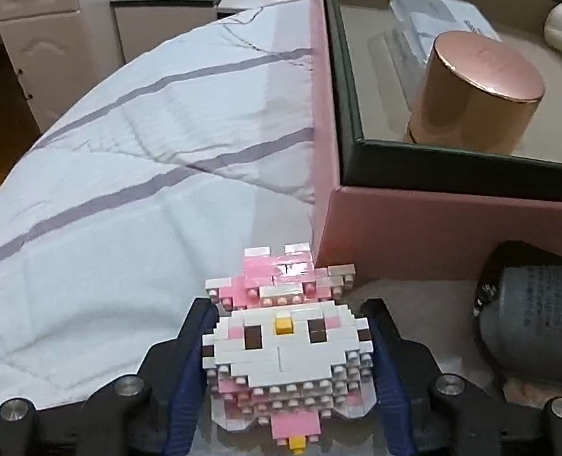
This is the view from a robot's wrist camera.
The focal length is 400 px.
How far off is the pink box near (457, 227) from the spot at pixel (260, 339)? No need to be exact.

I'd say 6 centimeters.

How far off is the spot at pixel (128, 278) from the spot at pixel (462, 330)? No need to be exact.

I'd say 11 centimeters.

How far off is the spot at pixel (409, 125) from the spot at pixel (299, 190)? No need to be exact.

I'd say 5 centimeters.

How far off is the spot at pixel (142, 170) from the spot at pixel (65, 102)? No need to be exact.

I'd say 107 centimeters.

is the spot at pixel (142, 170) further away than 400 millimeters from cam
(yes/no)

No

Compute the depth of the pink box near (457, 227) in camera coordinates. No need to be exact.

The depth is 11 centimeters.

